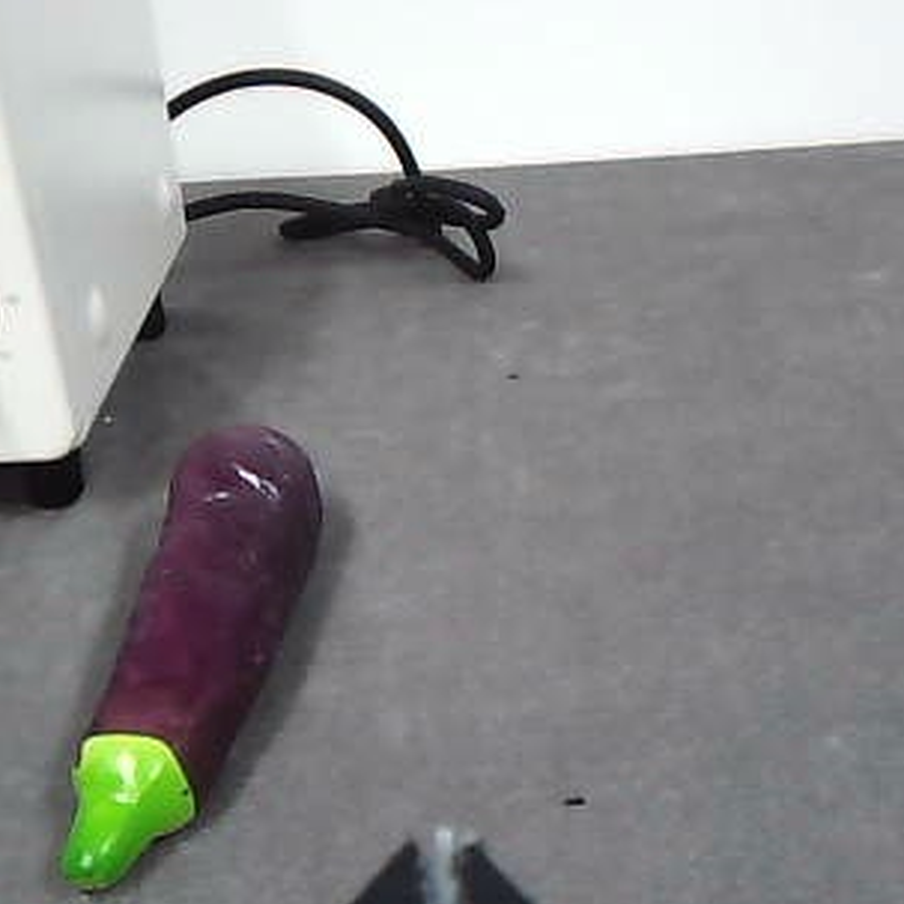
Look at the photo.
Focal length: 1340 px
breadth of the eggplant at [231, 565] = 1.4 inches
